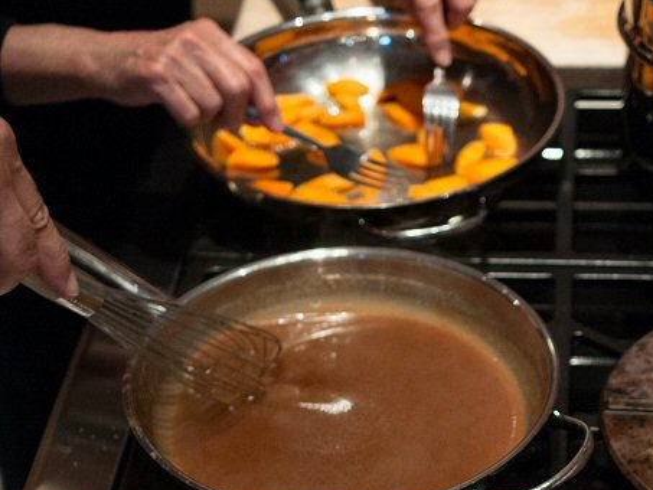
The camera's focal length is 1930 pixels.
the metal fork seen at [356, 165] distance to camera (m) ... 1.4
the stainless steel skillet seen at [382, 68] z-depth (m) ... 1.5
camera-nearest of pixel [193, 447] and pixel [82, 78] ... pixel [193, 447]
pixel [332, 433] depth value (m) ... 1.2
